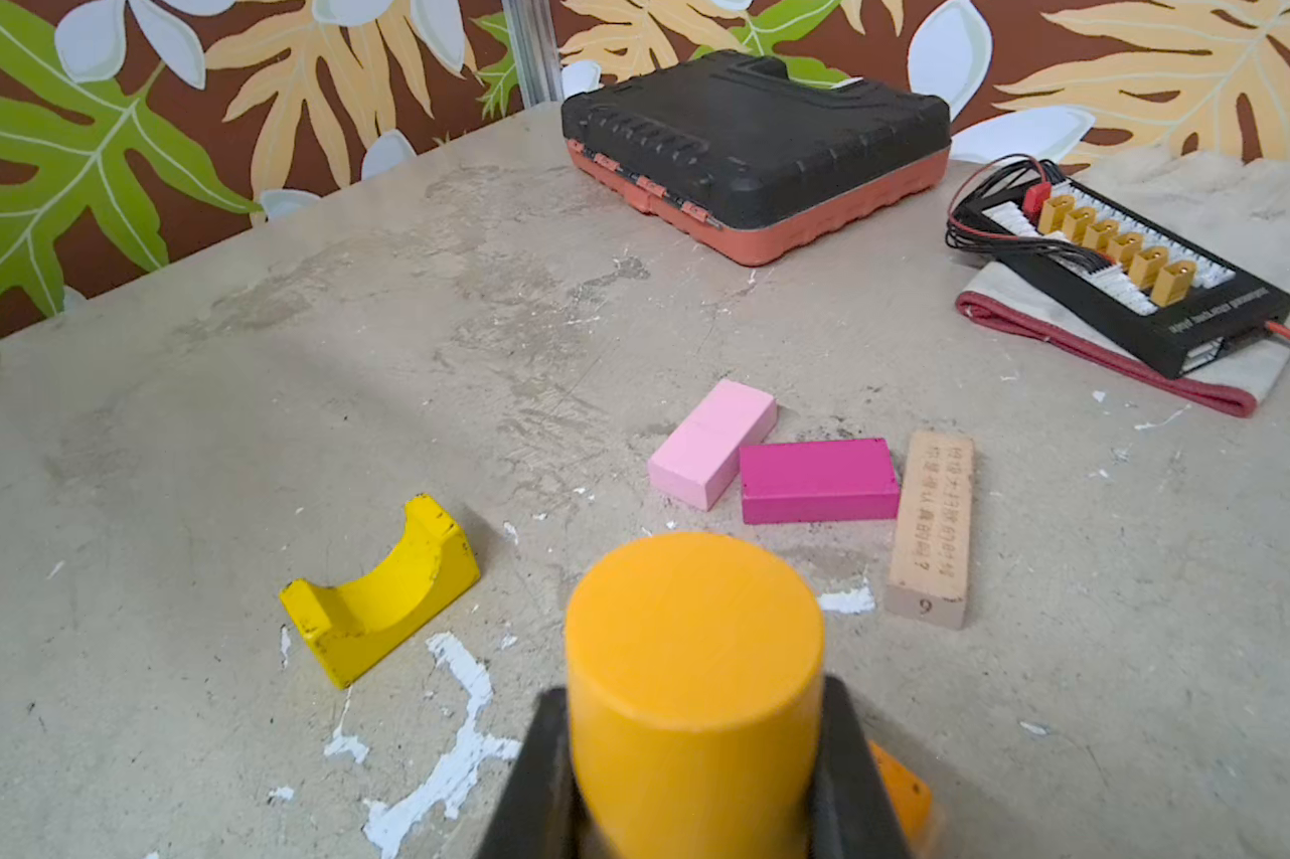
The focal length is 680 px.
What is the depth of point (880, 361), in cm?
34.2
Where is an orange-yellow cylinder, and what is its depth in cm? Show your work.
Location: (695, 624)
Endpoints: (571, 740), (817, 740)
Span in the image = 817 - 571 = 246 px
Physical span ~ 2.6 cm
Depth = focal length * physical span / span in the image = 680 * 2.6 / 246 = 7.2 cm
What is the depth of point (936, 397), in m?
0.316
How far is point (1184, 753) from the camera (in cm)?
19.0
